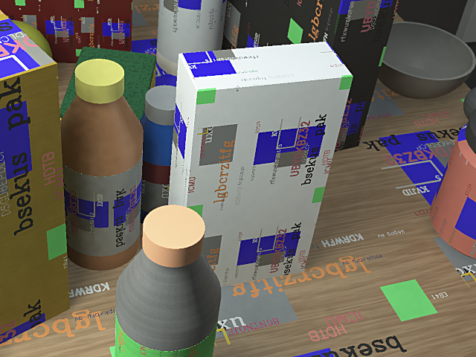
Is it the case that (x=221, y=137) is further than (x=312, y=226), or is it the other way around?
(x=312, y=226)

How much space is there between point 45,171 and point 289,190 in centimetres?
16.1

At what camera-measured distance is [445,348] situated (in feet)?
1.73

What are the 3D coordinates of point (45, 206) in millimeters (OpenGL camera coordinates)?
(-112, -16, -441)

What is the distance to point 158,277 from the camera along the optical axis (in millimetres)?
370

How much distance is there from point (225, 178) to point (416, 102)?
1.132 feet

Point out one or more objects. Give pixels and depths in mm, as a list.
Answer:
- bottle [101,169]: 481 mm
- bowl [425,60]: 795 mm

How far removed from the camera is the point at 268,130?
0.46 m

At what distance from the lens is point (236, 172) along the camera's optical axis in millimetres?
472

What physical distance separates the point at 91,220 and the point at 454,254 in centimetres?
28.5

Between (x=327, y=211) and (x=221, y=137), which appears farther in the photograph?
(x=327, y=211)

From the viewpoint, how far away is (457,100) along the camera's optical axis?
30.14 inches

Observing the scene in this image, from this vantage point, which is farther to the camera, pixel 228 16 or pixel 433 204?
pixel 228 16

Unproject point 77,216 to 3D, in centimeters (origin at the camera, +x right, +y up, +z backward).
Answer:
(-10.8, -2.5, -51.1)

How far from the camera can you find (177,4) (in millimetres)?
691

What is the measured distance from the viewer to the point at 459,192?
1.870ft

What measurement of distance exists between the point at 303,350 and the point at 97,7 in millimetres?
376

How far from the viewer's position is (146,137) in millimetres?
533
